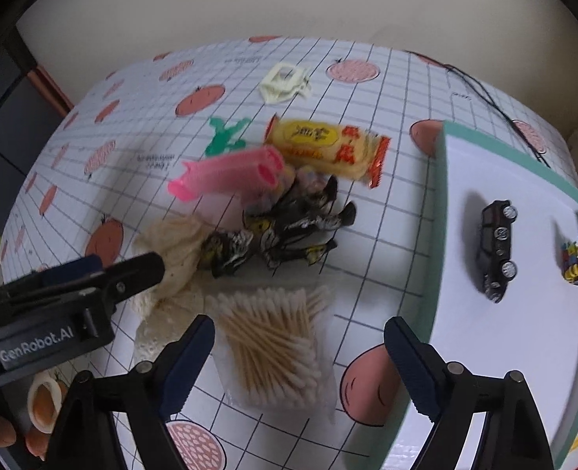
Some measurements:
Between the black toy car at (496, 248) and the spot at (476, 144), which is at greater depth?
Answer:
The spot at (476, 144)
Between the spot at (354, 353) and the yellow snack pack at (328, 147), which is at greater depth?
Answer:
The yellow snack pack at (328, 147)
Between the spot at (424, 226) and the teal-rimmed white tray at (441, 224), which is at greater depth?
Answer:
The spot at (424, 226)
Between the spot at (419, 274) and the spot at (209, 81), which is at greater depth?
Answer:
The spot at (209, 81)
